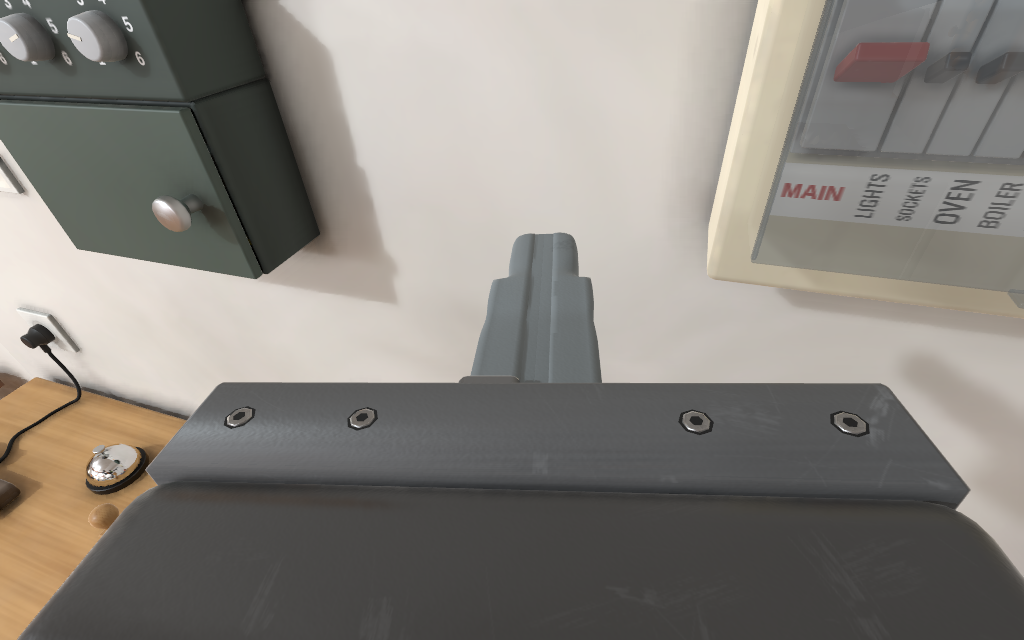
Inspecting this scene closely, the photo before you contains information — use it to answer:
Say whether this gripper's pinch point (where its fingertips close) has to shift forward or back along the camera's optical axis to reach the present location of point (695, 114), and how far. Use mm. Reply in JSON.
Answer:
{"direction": "forward", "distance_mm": 157}

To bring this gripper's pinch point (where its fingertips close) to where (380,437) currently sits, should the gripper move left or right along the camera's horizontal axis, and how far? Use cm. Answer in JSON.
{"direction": "left", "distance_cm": 3.1}

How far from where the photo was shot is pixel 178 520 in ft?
0.202

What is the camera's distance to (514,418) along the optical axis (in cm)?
7.3

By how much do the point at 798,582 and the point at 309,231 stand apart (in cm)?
50.5

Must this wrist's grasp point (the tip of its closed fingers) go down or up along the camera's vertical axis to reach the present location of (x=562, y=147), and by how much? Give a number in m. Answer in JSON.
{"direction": "up", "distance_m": 0.110}

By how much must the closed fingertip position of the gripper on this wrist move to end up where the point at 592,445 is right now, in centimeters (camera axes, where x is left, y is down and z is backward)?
(0.0, 3.8, 9.5)

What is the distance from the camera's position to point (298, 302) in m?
0.581

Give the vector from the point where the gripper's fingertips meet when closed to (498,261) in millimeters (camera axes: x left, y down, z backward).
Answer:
(24, -34, -284)

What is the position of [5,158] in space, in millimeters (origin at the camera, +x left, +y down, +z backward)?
(632, -202, -597)

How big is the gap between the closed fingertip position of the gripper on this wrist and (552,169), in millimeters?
235

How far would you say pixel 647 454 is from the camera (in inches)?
2.57

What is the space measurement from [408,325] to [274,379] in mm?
302

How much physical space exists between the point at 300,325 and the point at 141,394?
21.36 inches

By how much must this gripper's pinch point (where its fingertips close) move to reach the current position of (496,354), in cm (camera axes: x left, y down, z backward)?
(1.5, 2.8, 5.7)

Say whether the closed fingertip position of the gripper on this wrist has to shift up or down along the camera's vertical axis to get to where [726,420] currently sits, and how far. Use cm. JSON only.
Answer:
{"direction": "down", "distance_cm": 3.5}

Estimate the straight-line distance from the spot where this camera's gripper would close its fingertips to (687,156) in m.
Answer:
0.228

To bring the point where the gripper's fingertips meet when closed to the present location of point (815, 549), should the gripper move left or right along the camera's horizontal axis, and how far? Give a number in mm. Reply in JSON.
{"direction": "right", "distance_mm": 22}

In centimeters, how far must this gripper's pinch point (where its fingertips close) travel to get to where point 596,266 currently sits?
26.2

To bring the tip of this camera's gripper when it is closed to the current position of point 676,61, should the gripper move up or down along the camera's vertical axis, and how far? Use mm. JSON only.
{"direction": "up", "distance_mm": 144}
